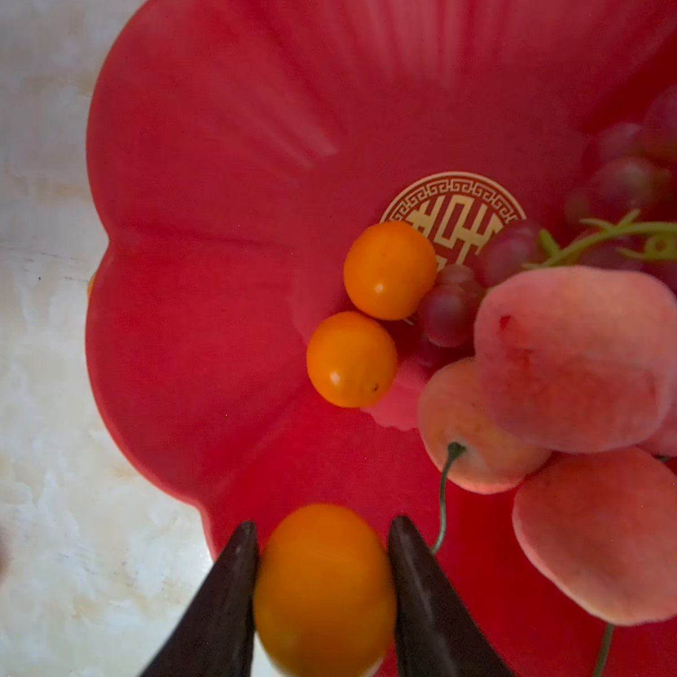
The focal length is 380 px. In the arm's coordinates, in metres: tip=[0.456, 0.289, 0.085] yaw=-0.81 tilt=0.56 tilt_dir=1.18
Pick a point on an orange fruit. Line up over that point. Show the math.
Orange fruit: pixel (325, 592)
Spot straight below the gripper: (320, 538)
Offset right in the picture ≈ 0.006 m
Offset up in the picture ≈ -0.001 m
Picture right, in the arm's axes = (cos(yaw), sin(yaw)) = (cos(-0.81), sin(-0.81)) = (0.689, -0.724)
Picture up, in the arm's axes = (-sin(yaw), cos(yaw)) = (0.724, 0.689)
Move = offset right × picture right + offset up × picture up = 0.006 × (0.689, -0.724) + (-0.001) × (0.724, 0.689) = (0.003, -0.005) m
New position = tip + move = (0.456, 0.289) + (0.003, -0.005) = (0.459, 0.284) m
Length of the move = √(0.003² + (-0.005)²) = 0.006 m
Already lined up (within 0.02 m)? 0.006 < 0.02, so yes
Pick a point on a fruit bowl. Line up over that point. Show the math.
Fruit bowl: pixel (241, 146)
Spot straight below the gripper: (320, 538)
Offset right in the picture ≈ -0.041 m
Offset up in the picture ≈ 0.115 m
Picture right, in the arm's axes = (cos(yaw), sin(yaw)) = (cos(-0.81), sin(-0.81)) = (0.689, -0.724)
Picture up, in the arm's axes = (-sin(yaw), cos(yaw)) = (0.724, 0.689)
Move = offset right × picture right + offset up × picture up = -0.041 × (0.689, -0.724) + 0.115 × (0.724, 0.689) = (0.055, 0.109) m
New position = tip + move = (0.456, 0.289) + (0.055, 0.109) = (0.511, 0.398) m
Length of the move = √(0.055² + 0.109²) = 0.122 m
Already lined up (within 0.02 m)? 0.122 ≥ 0.02, so no
